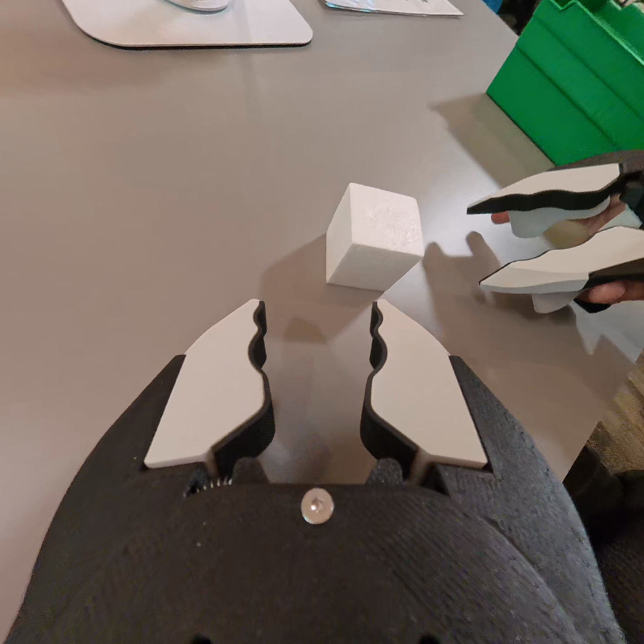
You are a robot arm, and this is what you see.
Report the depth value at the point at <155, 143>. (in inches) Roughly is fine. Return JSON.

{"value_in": 8}

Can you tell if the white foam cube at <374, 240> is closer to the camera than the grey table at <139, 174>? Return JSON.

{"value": true}

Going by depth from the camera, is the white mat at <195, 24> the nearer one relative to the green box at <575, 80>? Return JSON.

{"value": true}

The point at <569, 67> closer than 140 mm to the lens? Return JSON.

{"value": false}

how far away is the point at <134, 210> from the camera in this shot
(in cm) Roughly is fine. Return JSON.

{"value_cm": 18}

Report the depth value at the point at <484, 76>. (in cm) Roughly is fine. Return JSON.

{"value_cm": 40}

